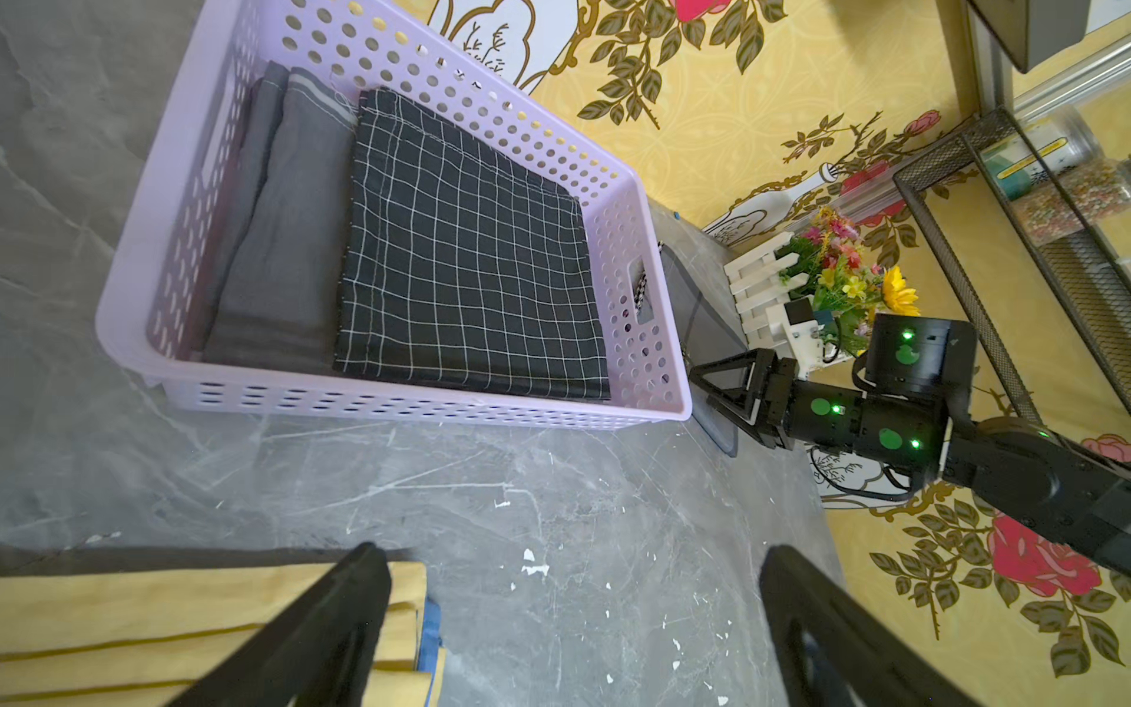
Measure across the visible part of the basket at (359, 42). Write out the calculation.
Real span ~ 36.0 cm
Edges: (134, 200), (650, 221)
Apparent span = sqrt((650 - 134)**2 + (221 - 200)**2) = 516 px
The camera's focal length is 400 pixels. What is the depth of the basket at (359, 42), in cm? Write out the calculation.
Distance from the camera = focal length * real span / apparent span = 400 * 36.0 / 516 = 27.9 cm
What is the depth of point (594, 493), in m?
0.34
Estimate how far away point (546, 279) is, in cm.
34.8
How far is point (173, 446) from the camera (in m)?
0.19
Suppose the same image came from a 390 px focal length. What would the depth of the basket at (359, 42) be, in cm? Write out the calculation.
Distance from the camera = focal length * real span / apparent span = 390 * 36.0 / 516 = 27.2 cm
